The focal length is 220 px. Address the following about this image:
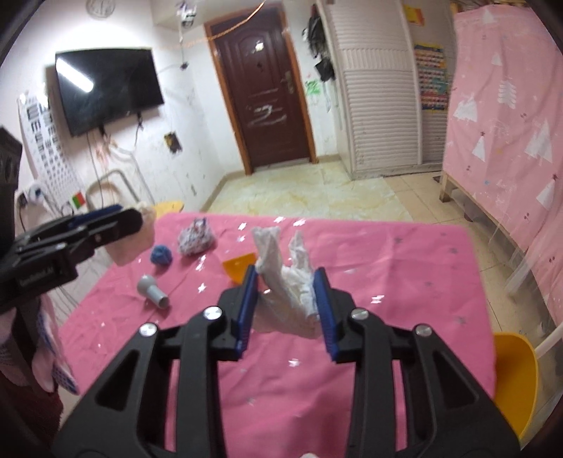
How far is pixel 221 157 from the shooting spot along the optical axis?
2.51m

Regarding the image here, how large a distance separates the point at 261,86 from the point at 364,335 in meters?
2.54

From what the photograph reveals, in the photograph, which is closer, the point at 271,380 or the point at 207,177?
the point at 271,380

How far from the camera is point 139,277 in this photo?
0.28m

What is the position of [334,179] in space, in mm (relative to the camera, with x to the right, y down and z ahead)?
(472, -417, 2061)

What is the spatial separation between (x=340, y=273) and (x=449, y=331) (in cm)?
13.3

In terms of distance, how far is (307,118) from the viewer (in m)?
2.19

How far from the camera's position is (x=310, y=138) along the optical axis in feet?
7.65

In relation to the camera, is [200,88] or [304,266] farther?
[200,88]

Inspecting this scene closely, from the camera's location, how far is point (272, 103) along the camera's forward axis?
2.17 meters

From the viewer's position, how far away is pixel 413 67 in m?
1.27

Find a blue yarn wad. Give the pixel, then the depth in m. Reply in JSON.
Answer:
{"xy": [162, 255], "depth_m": 0.287}

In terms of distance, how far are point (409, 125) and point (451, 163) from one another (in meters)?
0.65

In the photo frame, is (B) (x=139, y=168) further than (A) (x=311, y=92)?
No

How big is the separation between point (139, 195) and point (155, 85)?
0.88 metres

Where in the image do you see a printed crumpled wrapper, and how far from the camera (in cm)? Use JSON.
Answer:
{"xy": [196, 237], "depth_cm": 29.9}

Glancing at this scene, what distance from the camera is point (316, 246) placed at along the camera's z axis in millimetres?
267

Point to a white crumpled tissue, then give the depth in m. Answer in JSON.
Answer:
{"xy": [289, 282], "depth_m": 0.111}

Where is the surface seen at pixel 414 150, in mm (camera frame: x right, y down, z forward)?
(1236, -692, 1734)

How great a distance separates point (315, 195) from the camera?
1903 millimetres
